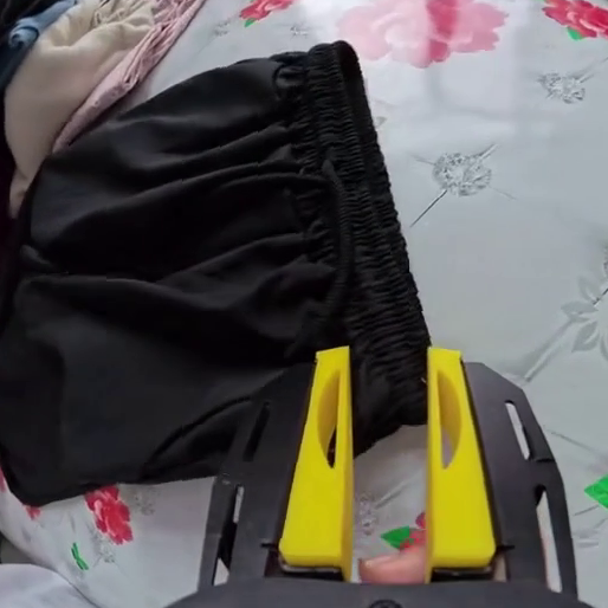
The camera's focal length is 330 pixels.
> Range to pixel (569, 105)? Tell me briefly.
19.1 centimeters, roughly.
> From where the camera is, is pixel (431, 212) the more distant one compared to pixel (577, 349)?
yes
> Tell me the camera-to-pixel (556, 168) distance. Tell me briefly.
Roughly 18.9 centimeters from the viewpoint.
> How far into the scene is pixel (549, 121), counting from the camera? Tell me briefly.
It's about 19.6 centimeters away.
